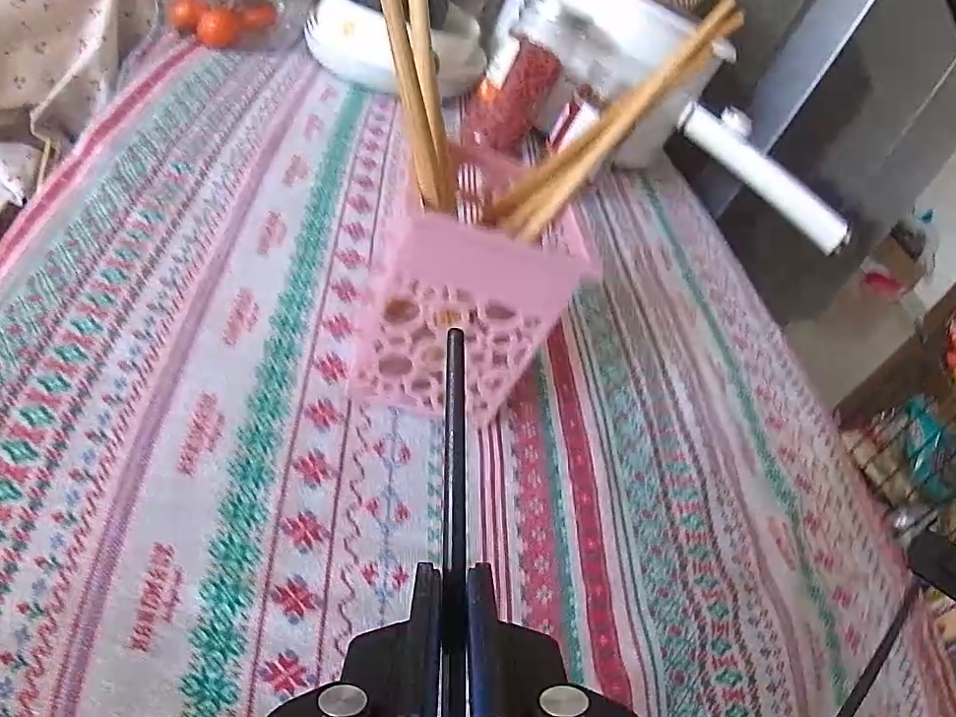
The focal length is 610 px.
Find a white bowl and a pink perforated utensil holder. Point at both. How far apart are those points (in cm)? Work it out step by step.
White bowl: pixel (346, 33), depth ~ 42.1 cm
Pink perforated utensil holder: pixel (444, 269), depth ~ 21.3 cm
Difference across the image ~ 28.8 cm
Depth difference = 42.1 - 21.3 = 20.8 cm
Straight-line distance = sqrt(difference across the image**2 + depth difference**2) = sqrt(28.8**2 + 20.8**2) = 35.5 cm
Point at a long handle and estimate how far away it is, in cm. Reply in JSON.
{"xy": [778, 188], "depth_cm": 50.9}
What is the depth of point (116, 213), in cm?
27.7
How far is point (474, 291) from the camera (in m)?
0.221
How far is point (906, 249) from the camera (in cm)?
196.3
